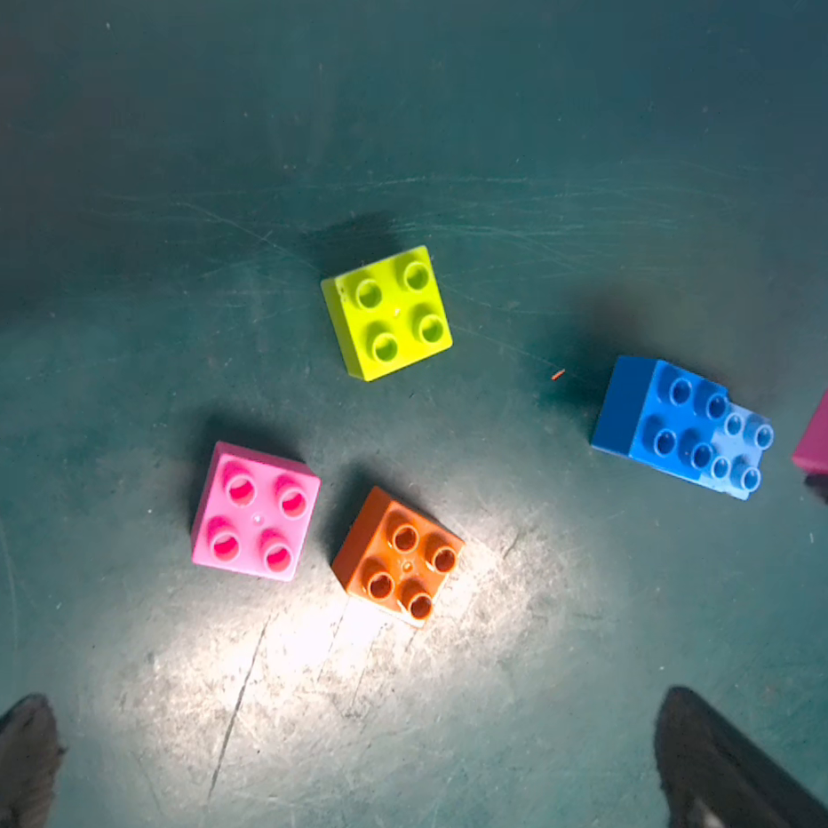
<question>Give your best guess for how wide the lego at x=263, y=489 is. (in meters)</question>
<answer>Maybe 0.033 meters.</answer>
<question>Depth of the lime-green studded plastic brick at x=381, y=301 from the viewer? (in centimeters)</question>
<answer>Estimated at 17.9 centimeters.</answer>
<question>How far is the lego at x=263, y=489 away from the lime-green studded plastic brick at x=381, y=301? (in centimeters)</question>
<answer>approx 6.3 centimeters</answer>
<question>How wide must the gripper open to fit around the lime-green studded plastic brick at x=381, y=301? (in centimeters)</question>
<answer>About 3.4 centimeters.</answer>
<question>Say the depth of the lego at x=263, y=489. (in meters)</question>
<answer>0.178 meters, roughly.</answer>
